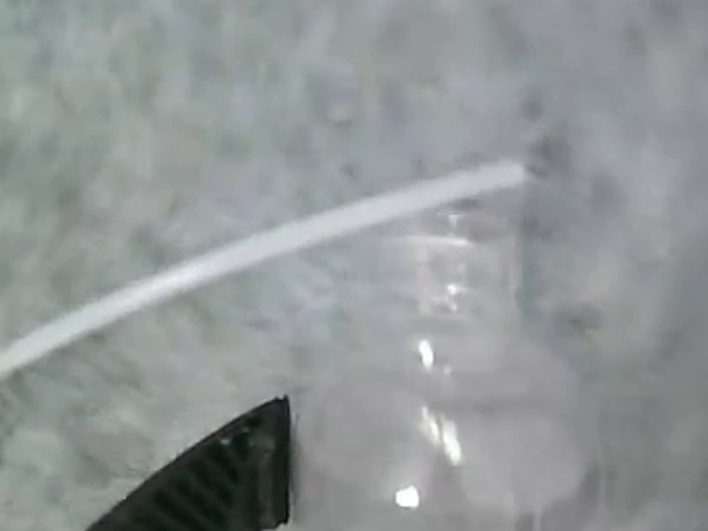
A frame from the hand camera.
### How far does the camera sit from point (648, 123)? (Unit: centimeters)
11.0

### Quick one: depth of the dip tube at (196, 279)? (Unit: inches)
4.6

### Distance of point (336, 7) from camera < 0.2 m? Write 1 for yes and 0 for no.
1

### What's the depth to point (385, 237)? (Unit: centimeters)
11.7

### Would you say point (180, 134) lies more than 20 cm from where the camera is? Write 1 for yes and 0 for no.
0

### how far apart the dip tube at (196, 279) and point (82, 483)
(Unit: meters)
0.041

